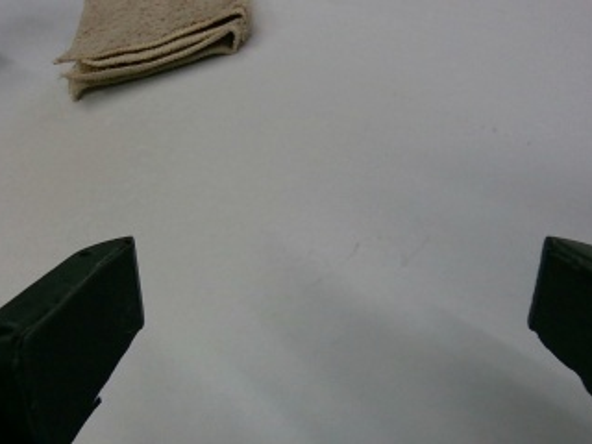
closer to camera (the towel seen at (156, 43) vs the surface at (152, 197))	surface at (152, 197)
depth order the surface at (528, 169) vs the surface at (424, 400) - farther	surface at (528, 169)
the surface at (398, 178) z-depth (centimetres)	16.8
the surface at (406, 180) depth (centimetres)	16.6
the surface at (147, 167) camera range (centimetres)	20.9
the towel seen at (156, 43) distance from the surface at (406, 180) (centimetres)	18.7
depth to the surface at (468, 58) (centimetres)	20.4
